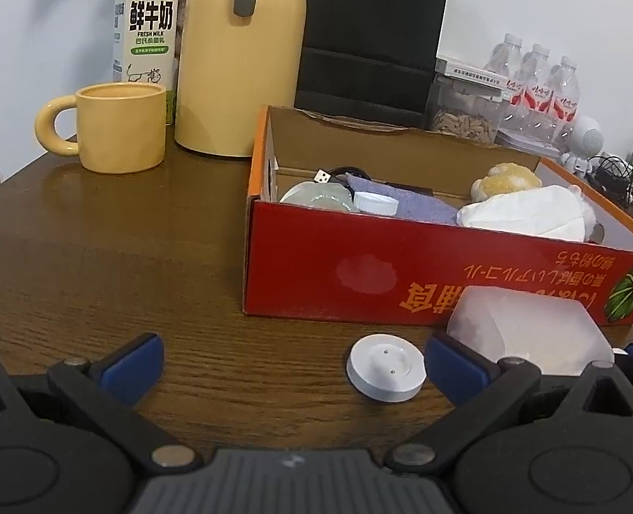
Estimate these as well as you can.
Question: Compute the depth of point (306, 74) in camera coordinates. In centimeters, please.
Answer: 52.3 centimeters

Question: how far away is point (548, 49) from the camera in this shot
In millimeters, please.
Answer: 585 millimeters

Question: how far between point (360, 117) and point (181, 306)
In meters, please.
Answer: 0.421 meters

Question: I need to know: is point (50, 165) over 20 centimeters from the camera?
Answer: Yes

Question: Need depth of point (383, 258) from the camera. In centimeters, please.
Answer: 20.5 centimeters

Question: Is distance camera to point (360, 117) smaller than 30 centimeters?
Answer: No

